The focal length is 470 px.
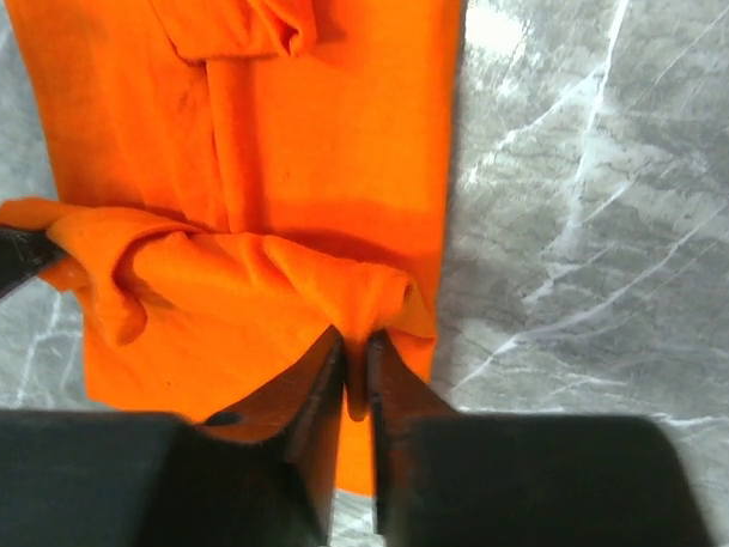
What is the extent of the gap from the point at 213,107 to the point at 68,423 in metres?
0.152

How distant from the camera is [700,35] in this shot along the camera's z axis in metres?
0.118

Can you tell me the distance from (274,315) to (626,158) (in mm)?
123

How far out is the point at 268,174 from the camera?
0.584 ft

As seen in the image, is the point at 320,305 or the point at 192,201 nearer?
the point at 320,305

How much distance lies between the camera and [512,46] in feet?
0.446

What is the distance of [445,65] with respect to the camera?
0.139 meters

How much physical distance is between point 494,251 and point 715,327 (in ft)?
0.230

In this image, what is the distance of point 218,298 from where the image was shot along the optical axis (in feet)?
0.554

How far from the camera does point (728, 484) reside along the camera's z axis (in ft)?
0.511

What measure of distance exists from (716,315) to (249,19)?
173 millimetres

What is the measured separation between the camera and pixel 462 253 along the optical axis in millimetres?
165

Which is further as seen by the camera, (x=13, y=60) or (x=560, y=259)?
(x=13, y=60)

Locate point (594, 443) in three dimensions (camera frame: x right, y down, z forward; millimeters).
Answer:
(16, 12, 32)

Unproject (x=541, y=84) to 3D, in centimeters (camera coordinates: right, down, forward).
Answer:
(5.2, -5.6, 13.7)

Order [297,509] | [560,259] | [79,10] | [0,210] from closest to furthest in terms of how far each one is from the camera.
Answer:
[297,509]
[560,259]
[79,10]
[0,210]

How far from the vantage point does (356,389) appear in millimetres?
141

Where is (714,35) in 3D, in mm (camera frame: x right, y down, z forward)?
(89, -61, 117)

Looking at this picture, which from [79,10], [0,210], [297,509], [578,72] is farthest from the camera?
[0,210]

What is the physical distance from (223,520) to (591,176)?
13.5cm

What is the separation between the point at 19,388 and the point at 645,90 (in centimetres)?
40.7

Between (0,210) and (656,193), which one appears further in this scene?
(0,210)

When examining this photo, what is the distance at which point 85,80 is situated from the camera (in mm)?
198
